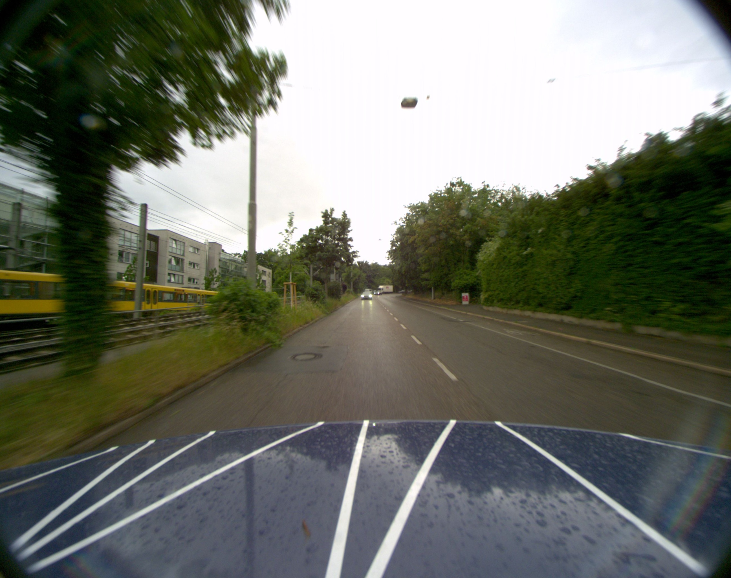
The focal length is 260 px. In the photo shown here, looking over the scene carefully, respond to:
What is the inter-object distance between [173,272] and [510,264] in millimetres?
45561

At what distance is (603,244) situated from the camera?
9.04 m

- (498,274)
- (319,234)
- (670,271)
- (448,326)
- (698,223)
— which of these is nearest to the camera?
(698,223)

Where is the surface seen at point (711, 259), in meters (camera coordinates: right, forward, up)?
(8.45, 6.30, 0.78)

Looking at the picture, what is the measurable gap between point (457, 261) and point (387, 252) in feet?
78.4

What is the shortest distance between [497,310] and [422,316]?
5.04m

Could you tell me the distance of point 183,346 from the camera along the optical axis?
17.9 ft

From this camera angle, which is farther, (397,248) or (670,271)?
(397,248)

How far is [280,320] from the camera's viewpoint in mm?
9655

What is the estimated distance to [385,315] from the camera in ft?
55.9

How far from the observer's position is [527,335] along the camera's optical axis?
9442mm

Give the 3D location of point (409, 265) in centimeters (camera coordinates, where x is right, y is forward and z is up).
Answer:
(649, 3939, 404)

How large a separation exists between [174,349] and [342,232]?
754 inches

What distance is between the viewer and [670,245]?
709cm

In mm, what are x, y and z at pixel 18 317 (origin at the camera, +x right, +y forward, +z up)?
(-19722, 14534, -1477)

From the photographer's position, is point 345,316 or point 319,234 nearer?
point 345,316

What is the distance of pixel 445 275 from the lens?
30.1 m

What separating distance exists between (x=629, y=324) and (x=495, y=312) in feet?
29.3

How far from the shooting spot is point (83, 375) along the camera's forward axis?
3482 mm

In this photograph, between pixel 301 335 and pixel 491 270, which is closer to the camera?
pixel 301 335

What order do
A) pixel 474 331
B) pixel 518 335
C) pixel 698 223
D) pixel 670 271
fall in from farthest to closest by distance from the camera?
pixel 474 331 → pixel 518 335 → pixel 670 271 → pixel 698 223

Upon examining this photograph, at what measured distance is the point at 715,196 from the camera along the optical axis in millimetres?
6385

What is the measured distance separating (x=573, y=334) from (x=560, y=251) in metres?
3.85
